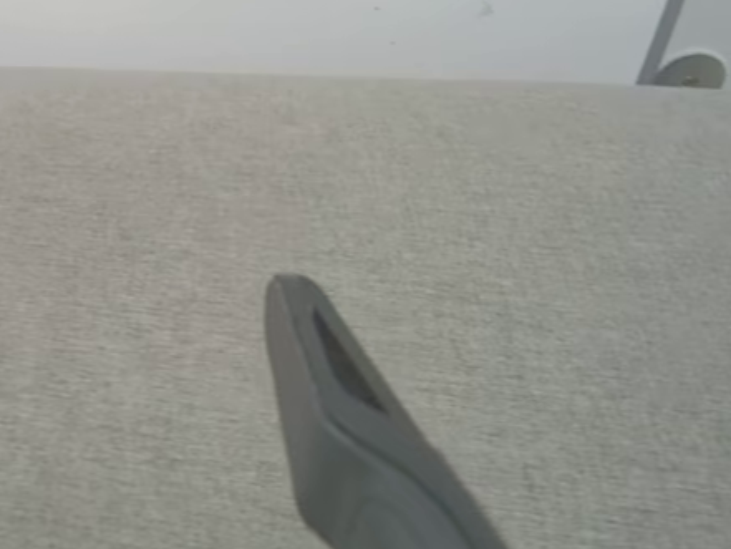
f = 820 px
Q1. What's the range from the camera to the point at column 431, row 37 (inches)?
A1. 21.5 inches

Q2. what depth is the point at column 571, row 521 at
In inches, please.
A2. 8.7 inches

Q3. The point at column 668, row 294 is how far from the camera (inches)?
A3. 11.2 inches

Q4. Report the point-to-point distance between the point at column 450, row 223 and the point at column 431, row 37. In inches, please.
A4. 11.3 inches

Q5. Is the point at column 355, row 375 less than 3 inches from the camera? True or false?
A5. false

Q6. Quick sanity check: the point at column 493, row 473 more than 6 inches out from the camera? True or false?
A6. true

